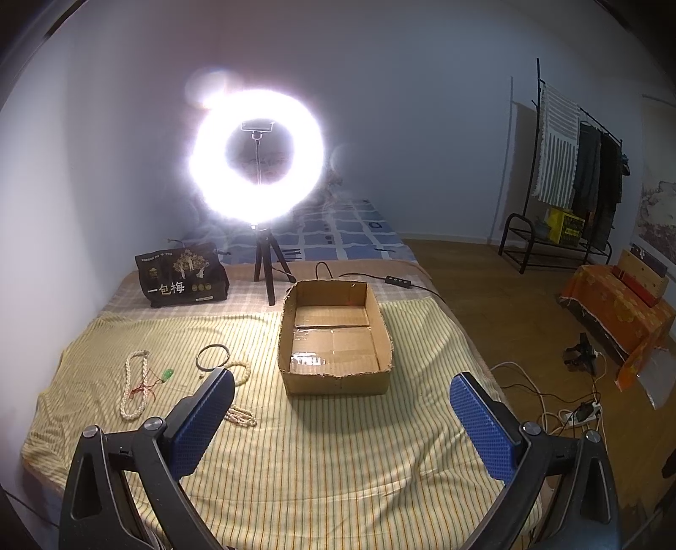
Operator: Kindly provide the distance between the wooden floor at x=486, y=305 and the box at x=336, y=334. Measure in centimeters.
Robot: 108.0
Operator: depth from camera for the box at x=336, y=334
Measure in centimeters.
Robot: 51.3
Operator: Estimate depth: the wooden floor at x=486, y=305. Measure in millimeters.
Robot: 1244
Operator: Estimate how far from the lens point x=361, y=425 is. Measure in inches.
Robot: 13.7
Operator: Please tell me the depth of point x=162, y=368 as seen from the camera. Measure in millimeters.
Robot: 406
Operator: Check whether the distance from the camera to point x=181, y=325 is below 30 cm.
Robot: No.
